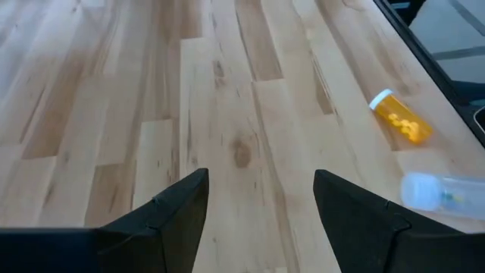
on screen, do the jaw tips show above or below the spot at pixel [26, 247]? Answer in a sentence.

The jaw tips appear above the spot at pixel [26, 247] in the camera image.

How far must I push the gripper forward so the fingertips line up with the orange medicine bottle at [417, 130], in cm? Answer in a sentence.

The axial distance from the jaws to the orange medicine bottle at [417, 130] is 14 cm.

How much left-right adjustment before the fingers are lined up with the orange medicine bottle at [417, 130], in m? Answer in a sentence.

The lateral move that lines the hand up with the orange medicine bottle at [417, 130] is 0.17 m to the right.

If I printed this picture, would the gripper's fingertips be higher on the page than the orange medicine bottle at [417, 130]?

No.

